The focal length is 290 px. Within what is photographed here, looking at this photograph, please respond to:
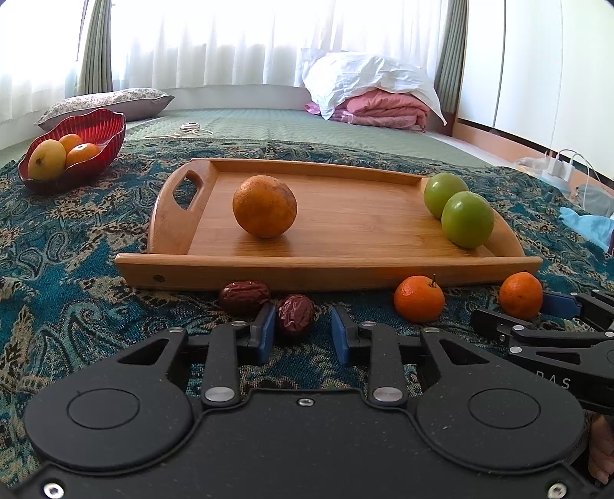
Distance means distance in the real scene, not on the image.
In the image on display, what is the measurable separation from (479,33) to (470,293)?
6.001ft

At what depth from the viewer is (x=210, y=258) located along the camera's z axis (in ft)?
0.562

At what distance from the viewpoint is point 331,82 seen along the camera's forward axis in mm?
1274

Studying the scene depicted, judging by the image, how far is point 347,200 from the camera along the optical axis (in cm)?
33.6

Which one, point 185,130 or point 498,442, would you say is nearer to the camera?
point 498,442

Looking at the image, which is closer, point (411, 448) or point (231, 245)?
point (411, 448)

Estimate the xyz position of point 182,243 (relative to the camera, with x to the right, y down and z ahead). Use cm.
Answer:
(-9.5, 0.1, 20.9)

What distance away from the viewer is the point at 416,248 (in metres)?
0.254

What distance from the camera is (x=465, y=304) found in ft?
0.648

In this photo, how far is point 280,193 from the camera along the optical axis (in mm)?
217

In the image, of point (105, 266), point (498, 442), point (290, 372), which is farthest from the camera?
point (105, 266)

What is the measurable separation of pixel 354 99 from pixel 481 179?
34.47 inches

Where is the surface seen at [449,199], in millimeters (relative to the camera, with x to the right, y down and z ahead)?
(151, -45, 270)

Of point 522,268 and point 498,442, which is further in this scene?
point 522,268

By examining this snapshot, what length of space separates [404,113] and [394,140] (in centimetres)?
46.7

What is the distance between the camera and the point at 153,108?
3.586 ft

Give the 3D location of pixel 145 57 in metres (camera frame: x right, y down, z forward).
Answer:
(-0.950, -1.102, 1.244)

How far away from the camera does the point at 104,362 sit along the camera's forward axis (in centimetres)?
6.3

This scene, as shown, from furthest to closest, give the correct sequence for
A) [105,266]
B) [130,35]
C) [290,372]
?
[130,35]
[105,266]
[290,372]

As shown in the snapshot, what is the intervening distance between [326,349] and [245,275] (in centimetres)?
6.8

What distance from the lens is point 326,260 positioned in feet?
0.612

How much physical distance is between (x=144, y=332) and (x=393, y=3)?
6.774ft

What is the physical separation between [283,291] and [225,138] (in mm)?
532
